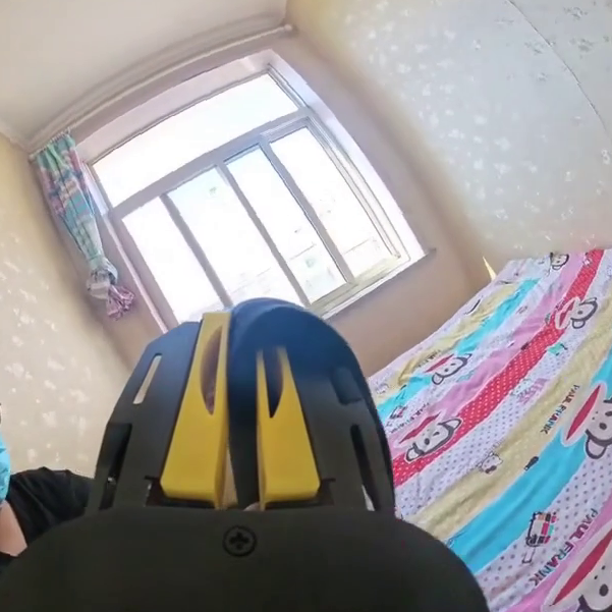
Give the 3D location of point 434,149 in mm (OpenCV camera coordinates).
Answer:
(884, -1007, 1661)

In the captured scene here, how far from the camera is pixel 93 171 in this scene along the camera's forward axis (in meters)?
1.631

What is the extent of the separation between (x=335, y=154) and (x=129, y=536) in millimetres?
2358

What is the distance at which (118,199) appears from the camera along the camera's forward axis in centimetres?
170.3

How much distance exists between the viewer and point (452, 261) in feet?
6.444

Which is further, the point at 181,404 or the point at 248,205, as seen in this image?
the point at 248,205

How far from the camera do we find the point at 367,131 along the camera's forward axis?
187.3cm

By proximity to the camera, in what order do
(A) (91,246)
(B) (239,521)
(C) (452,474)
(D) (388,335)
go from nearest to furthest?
(B) (239,521)
(C) (452,474)
(A) (91,246)
(D) (388,335)

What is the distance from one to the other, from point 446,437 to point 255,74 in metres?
2.729

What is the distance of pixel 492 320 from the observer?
3.878 feet

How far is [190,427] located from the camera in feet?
0.214

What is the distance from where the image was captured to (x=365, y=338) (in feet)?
5.990

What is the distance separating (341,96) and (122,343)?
2348 millimetres

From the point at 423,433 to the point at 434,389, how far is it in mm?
232

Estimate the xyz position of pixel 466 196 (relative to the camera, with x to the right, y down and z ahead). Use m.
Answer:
(1.070, -0.699, 1.667)

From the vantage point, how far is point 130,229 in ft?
5.581

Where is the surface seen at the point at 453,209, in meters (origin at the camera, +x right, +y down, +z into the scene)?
(1.045, -0.658, 1.827)

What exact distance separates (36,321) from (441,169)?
2.438 meters

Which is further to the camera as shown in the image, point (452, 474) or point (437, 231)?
point (437, 231)

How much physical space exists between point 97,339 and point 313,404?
1.702m

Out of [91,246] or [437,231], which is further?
[437,231]

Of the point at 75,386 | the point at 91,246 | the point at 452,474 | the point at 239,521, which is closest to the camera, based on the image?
the point at 239,521

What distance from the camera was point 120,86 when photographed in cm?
140.0
